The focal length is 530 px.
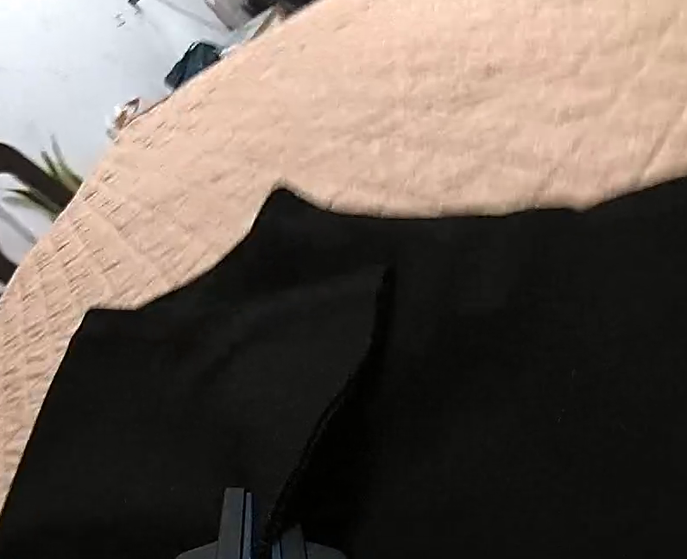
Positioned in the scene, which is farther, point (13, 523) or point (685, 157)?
point (13, 523)

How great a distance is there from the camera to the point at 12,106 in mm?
1623

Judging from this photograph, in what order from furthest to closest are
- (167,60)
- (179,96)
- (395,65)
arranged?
1. (167,60)
2. (179,96)
3. (395,65)

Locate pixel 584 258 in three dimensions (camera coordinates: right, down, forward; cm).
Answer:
(6.5, -0.8, 13.4)

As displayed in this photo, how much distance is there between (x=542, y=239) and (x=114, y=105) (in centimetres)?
231.0

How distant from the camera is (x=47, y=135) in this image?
1732 millimetres

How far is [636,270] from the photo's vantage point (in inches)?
4.86

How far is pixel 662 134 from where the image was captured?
0.159 meters

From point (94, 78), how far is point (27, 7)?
0.472 metres

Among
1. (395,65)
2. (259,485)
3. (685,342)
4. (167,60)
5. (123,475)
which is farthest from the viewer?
(167,60)

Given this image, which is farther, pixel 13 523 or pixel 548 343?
pixel 13 523

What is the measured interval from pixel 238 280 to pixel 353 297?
64 mm

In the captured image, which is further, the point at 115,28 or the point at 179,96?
the point at 115,28

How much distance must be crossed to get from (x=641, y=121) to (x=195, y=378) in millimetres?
191

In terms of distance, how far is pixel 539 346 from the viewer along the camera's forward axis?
125 millimetres

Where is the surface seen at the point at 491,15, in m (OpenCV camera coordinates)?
(0.099, -0.169, 0.302)

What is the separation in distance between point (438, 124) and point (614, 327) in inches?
5.87

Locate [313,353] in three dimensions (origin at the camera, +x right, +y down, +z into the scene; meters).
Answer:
(-0.009, 0.022, 0.157)

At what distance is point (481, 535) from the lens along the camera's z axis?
0.104 meters

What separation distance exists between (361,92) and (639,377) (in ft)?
0.844

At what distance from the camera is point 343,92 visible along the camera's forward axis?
1.088 ft

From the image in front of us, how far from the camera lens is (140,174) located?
0.492 m

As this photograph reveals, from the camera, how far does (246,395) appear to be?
16.1cm
